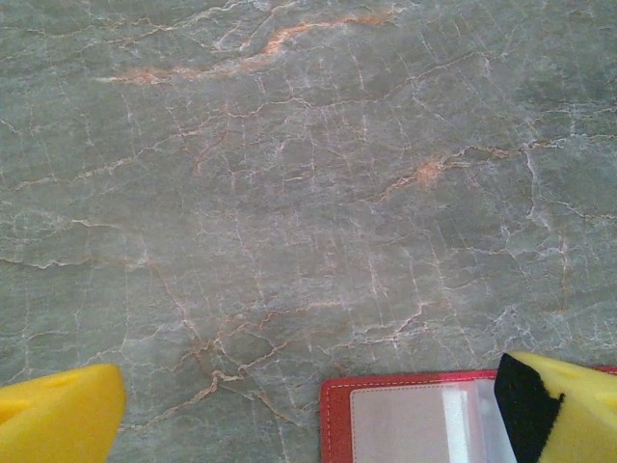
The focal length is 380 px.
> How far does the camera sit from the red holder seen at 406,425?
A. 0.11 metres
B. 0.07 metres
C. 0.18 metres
C
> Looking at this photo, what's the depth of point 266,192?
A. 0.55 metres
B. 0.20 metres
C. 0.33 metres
B
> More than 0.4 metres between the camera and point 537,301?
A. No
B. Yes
A
